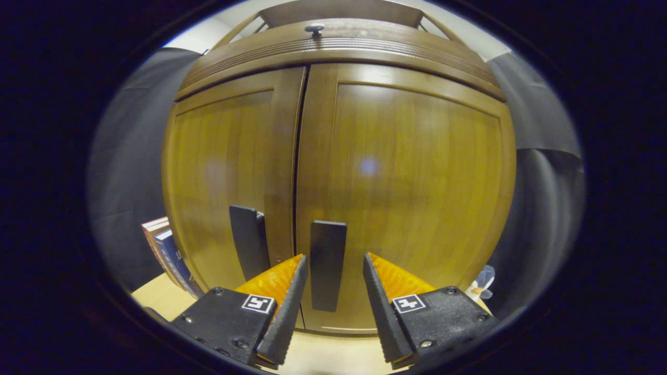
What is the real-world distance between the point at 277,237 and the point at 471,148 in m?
0.256

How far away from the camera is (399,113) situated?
5.62 inches

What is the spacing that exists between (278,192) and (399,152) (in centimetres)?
13.1

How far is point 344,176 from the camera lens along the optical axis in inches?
6.31

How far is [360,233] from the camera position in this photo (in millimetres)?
171

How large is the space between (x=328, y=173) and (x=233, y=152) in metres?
0.119

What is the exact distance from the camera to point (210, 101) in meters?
0.156

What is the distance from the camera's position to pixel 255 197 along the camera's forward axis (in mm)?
174

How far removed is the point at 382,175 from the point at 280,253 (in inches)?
6.07

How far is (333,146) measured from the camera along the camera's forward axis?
6.11 inches

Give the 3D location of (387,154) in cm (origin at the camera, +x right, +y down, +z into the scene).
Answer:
(5.1, -4.0, 15.3)

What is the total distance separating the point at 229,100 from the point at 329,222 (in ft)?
0.704

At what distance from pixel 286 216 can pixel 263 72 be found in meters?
0.204

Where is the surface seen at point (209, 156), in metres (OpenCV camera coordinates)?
(-0.166, -0.052, 0.171)

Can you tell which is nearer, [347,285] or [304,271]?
[304,271]

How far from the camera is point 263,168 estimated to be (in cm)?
16.6

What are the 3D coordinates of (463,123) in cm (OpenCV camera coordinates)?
(14.9, -8.9, 13.5)

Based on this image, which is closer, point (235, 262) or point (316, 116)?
point (316, 116)

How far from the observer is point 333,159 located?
0.518 feet

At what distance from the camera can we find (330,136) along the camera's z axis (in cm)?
15.3

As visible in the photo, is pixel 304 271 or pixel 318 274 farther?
pixel 318 274
